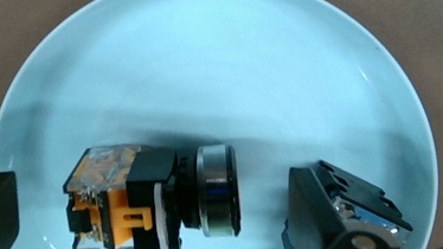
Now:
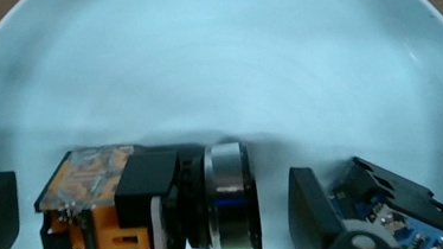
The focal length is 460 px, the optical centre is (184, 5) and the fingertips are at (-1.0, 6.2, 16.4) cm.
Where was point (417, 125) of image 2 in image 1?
[370, 134]
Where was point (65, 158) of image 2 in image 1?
[85, 153]
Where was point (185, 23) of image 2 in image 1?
[186, 46]
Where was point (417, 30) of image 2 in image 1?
[369, 60]
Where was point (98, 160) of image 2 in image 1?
[112, 156]
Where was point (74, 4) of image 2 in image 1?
[96, 30]
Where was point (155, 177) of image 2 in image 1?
[157, 169]
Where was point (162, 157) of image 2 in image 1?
[163, 154]
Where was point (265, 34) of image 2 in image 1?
[250, 58]
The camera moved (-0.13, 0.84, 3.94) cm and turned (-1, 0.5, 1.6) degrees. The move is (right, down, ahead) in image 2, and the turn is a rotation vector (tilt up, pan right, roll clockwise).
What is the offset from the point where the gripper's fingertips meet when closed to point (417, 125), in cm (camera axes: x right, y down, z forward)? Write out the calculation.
Match in image 1: (370, 134)
Lens distortion: small
Without the rotation = (370, 134) rotated by (1, -0.5, -1.6) degrees = (368, 120)
Parallax in x = 368 - 417 = -49 px
Pixels from centre = 368 - 184 = 184 px
Depth = (focal length · move right - pixels from centre · move ahead) / parallax = (460 · (-0.13) - 184 · 3.94) / (-49) = (-59.8 - 724.96) / (-49) = -784.76 / (-49) = 16.0 cm
Right of the camera = (x - centre x) · depth / focal length = (417 - 184) · 16.0 / 460 = 8.1 cm
Down from the camera = (y - centre y) · depth / focal length = (125 - 5) · 16.0 / 460 = 4.2 cm
Offset = (right, down, depth) - fingertips = (8.1, 4.2, 16.0) - (-1.0, 6.2, 16.4) = (9.1, -2.0, -0.4) cm
Between the fingers? no
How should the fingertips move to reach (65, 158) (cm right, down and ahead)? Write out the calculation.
Match in image 1: (85, 153)
Lens distortion: small
Without the rotation = (85, 153) rotated by (1, -0.5, -1.6) degrees = (85, 147)
Parallax in x = 85 - 65 = 20 px
Pixels from centre = 85 - 184 = -99 px
Depth = (focal length · move right - pixels from centre · move ahead) / parallax = (460 · (-0.13) - (-99) · 3.94) / 20 = (-59.8 - (-390.06)) / 20 = 330.26 / 20 = 16.5 cm
Right of the camera = (x - centre x) · depth / focal length = (65 - 184) · 16.5 / 460 = -4.3 cm
Down from the camera = (y - centre y) · depth / focal length = (158 - 5) · 16.5 / 460 = 5.5 cm
Offset = (right, down, depth) - fingertips = (-4.3, 5.5, 16.5) - (-1.0, 6.2, 16.4) = (-3.3, -0.7, 0.1) cm
Between the fingers? maybe
